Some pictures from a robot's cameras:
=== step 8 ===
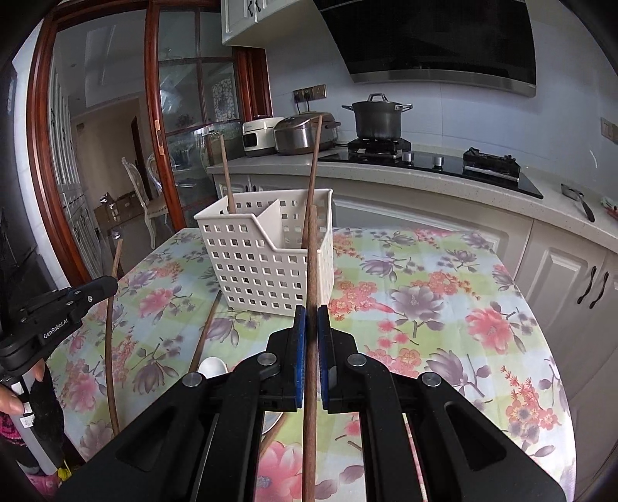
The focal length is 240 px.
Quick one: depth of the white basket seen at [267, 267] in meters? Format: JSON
{"estimate_m": 0.269}
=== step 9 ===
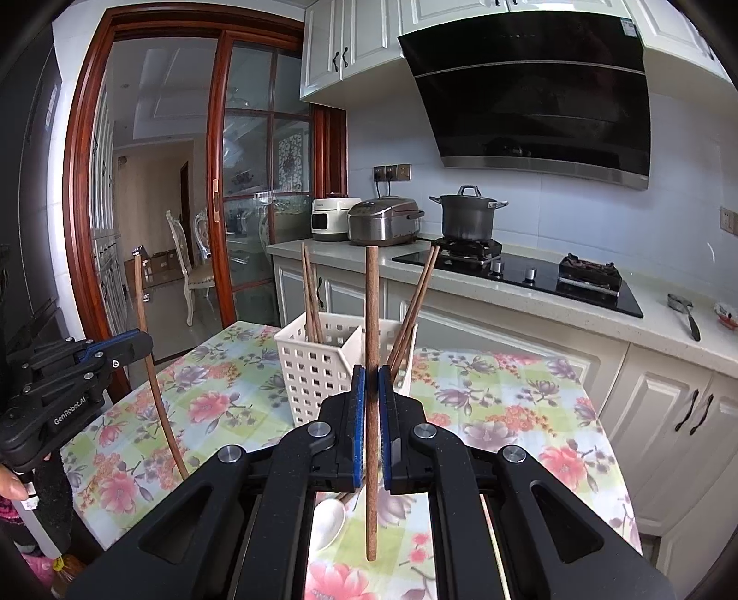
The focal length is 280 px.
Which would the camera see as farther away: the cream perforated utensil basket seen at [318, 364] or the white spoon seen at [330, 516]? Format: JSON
{"estimate": "cream perforated utensil basket"}
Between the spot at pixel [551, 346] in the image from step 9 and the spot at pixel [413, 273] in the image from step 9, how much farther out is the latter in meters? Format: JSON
{"estimate_m": 0.213}
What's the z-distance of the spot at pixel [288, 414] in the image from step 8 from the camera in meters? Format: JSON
{"estimate_m": 0.194}
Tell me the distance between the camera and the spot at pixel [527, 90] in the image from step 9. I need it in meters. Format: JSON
{"estimate_m": 0.667}
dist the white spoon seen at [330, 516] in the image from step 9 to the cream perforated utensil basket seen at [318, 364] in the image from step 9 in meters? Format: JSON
{"estimate_m": 0.166}
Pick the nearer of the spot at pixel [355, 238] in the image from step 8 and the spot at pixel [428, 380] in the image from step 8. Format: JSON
{"estimate": "spot at pixel [428, 380] in the image from step 8"}
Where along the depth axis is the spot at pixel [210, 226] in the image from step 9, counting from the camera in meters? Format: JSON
{"estimate_m": 1.263}
